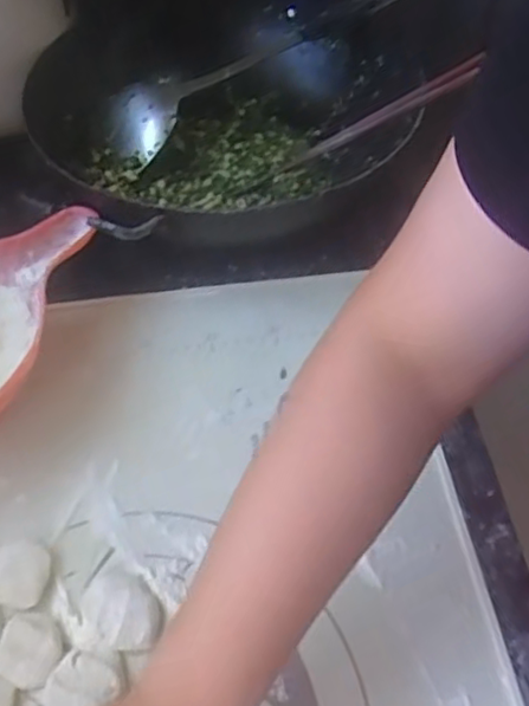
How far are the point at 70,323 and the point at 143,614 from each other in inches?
9.25

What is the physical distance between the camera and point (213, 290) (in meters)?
0.606

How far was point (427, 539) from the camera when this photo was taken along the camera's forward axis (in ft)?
1.568

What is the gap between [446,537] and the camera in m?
0.479

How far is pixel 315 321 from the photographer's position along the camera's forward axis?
578mm

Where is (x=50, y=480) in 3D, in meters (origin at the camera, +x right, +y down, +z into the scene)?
(-0.143, 0.084, 0.513)

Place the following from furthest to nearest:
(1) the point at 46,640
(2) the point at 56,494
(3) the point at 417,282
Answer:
(2) the point at 56,494 → (1) the point at 46,640 → (3) the point at 417,282

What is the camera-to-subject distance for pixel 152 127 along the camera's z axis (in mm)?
632

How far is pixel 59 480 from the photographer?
1.683ft

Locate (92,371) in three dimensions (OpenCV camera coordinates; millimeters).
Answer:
(-128, 13, 565)

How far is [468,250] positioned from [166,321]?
32.6 cm

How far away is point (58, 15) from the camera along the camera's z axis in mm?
640

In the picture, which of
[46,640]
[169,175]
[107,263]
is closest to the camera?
[46,640]

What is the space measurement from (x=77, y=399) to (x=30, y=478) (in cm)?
6.7

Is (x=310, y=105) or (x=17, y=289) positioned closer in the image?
(x=17, y=289)

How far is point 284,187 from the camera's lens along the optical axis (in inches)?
25.26

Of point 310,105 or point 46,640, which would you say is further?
point 310,105

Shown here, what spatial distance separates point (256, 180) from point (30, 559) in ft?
1.158

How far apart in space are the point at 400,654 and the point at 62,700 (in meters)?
0.188

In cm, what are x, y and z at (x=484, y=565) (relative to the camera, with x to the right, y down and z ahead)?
(13.3, 12.7, 47.6)

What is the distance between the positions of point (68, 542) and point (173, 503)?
69 mm

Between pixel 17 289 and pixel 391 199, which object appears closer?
pixel 17 289

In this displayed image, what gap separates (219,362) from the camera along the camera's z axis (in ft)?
1.861
